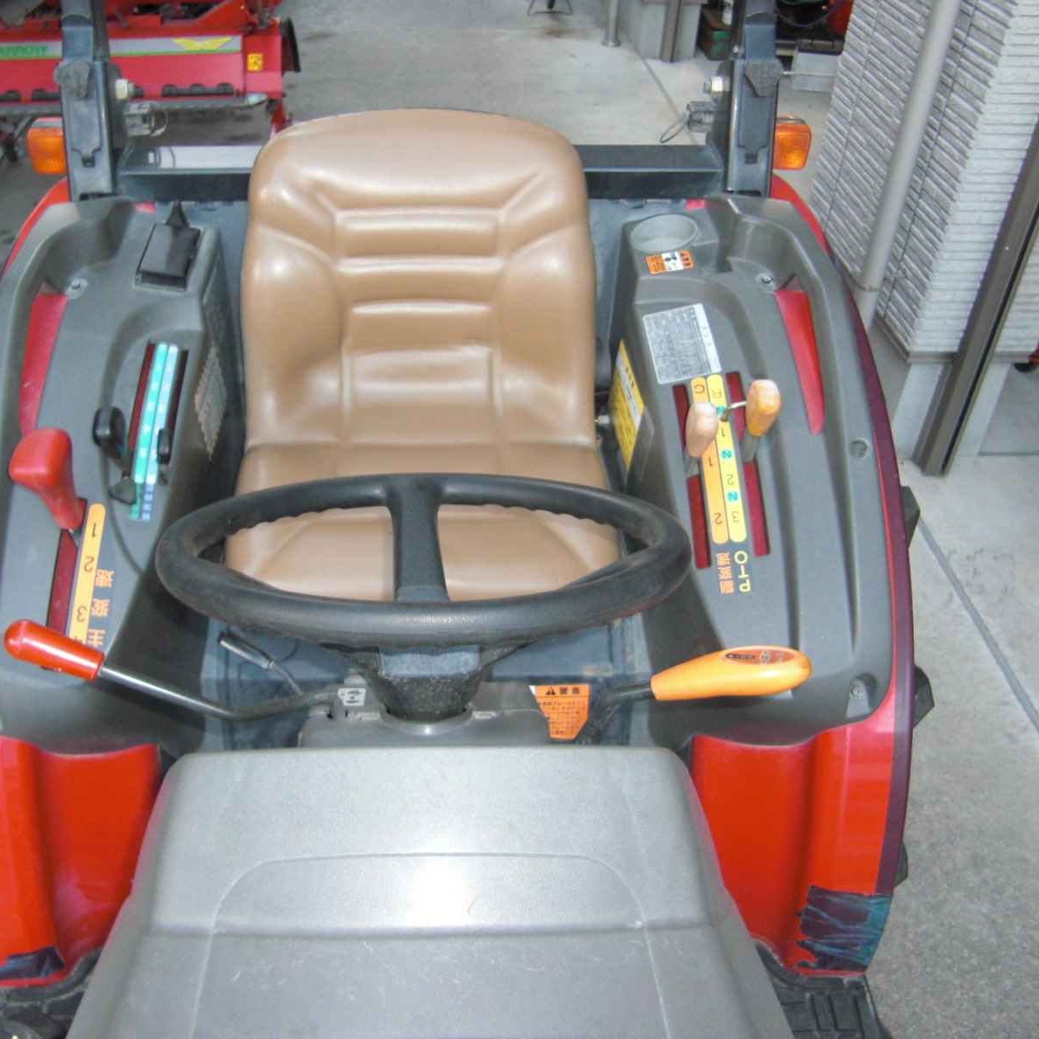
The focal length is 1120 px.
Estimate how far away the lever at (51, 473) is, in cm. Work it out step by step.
Opposite edges: (42, 428), (65, 531)
True size ≈ 11.1 cm
Size in the image = sqrt((65 - 42)^2 + (531 - 428)^2) = 106 px
Distance from the camera = focal length * true size / size in the image = 1120 * 11.1 / 106 = 117.3 cm
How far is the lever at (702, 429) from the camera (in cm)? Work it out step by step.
Opposite edges: (707, 401), (697, 458)
True size ≈ 6.4 cm
Size in the image = sqrt((707 - 697)^2 + (458 - 401)^2) = 58 px
Distance from the camera = focal length * true size / size in the image = 1120 * 6.4 / 58 = 123.6 cm
